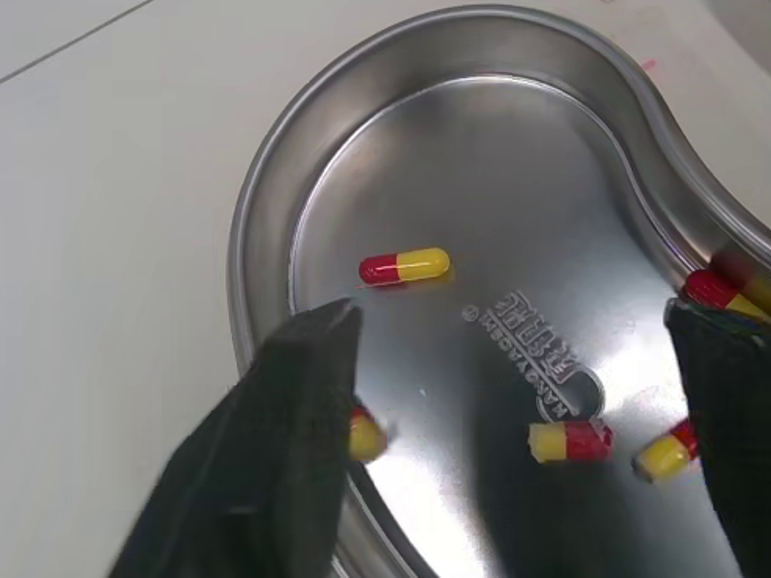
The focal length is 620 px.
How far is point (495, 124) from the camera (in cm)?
16.7
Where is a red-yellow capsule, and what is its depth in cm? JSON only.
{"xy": [419, 263], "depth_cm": 15.3}
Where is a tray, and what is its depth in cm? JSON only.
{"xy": [495, 135], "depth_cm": 16.6}
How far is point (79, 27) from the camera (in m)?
0.225
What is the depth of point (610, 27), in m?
0.181
